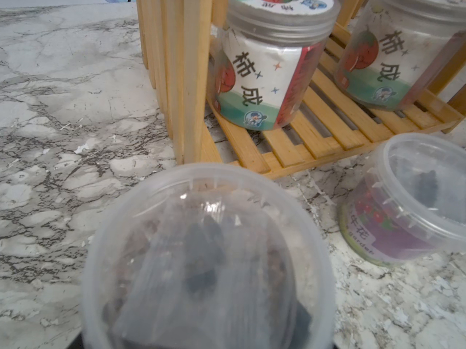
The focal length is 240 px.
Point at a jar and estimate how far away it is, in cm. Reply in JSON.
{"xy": [281, 13], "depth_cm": 14.8}
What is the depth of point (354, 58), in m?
0.23
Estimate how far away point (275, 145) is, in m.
0.21
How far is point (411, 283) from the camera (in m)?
0.17
